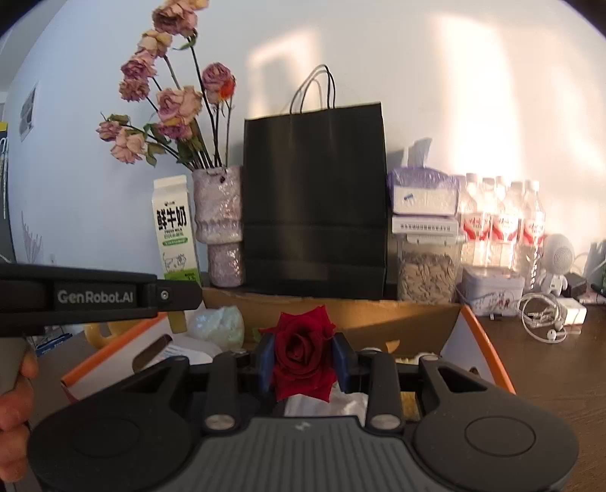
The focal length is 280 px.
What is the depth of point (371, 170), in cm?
39.6
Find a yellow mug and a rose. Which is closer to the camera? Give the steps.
Yellow mug: pixel (93, 335), depth ≈ 28.5 cm
Rose: pixel (302, 344), depth ≈ 13.8 cm
Comparison: 13.8 < 28.5
Closer to the camera: rose
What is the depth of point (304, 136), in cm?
43.0
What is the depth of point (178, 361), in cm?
8.4
